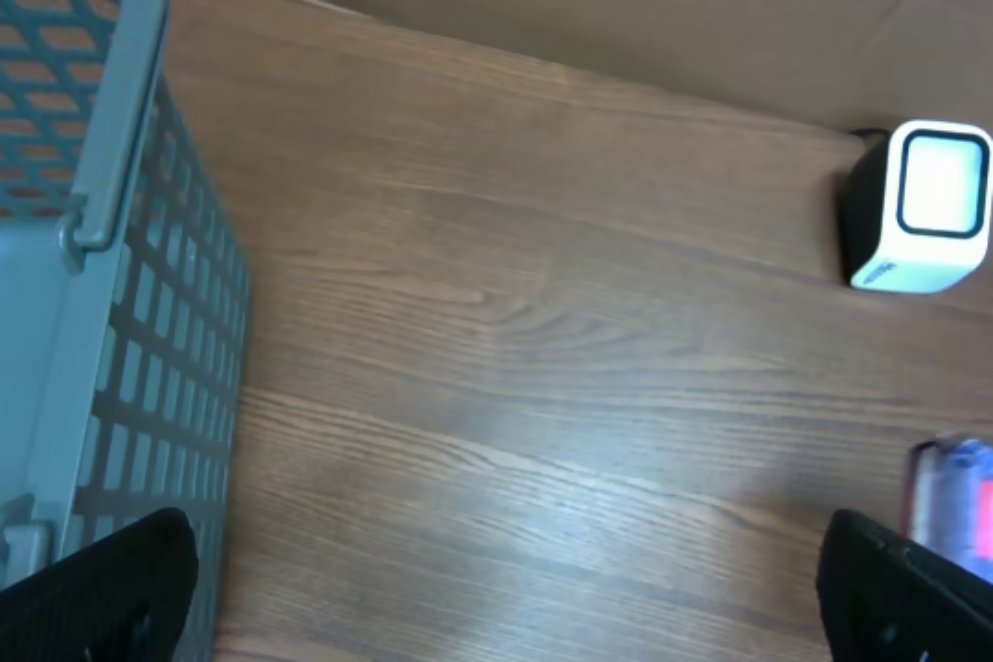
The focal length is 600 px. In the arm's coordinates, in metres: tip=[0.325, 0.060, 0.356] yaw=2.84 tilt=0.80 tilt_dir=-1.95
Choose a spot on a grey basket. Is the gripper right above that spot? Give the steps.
Grey basket: at (79, 278)
Spot straight below the gripper: (452, 541)
Gap right in the image ~ -0.139 m
Gap up in the image ~ 0.086 m
Image right, in the arm's axes = (cos(yaw), sin(yaw)) = (cos(2.84), sin(2.84)) = (-0.955, 0.297)
Image up, in the arm's axes = (-sin(yaw), cos(yaw)) = (-0.297, -0.955)
Move = gap right * image right + gap up * image up = -0.139 * (-0.955, 0.297) + 0.086 * (-0.297, -0.955) = (0.107, -0.123) m
New position = tip + move = (0.325, 0.060) + (0.107, -0.123) = (0.432, -0.063) m
Distance to move = sqrt(0.107**2 + (-0.123)**2) = 0.163 m
Lined up (within 0.02 m)? 0.163 >= 0.02, so no
